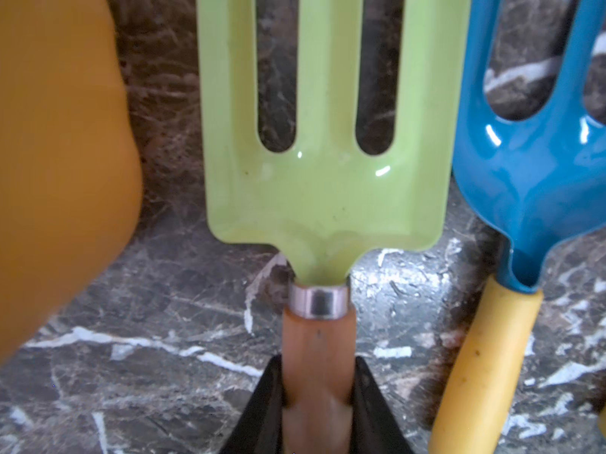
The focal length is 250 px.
less depth (the hand rake @ x=324, y=196 vs the spot at pixel x=422, y=383) = the hand rake @ x=324, y=196
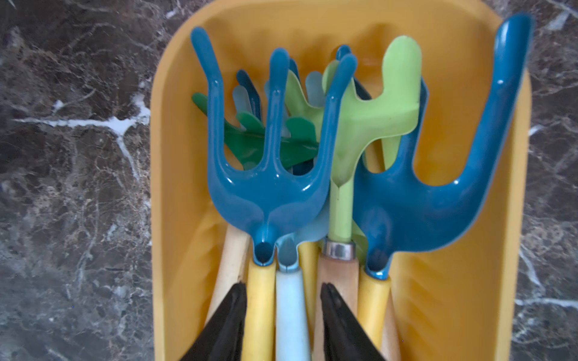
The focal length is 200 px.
less depth (the spot at pixel x=137, y=47 vs the spot at pixel x=426, y=15) = the spot at pixel x=426, y=15
